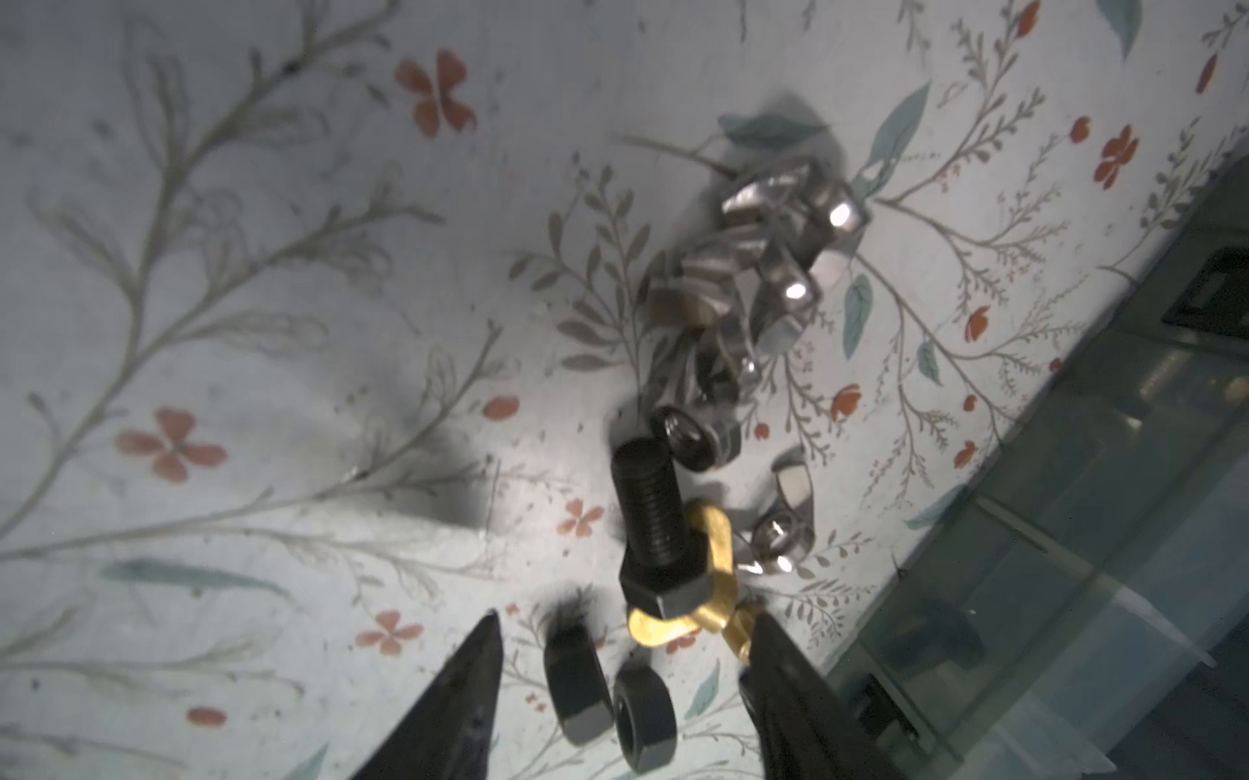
Scrolling through this picture from its lower end, which of the brass wing nut at x=648, y=635 or the black threaded screw at x=644, y=475 do you come across first?
The brass wing nut.
In a top-to-bottom list of what's in the photo, would the black threaded screw at x=644, y=475 be placed after the brass wing nut at x=648, y=635?
No.
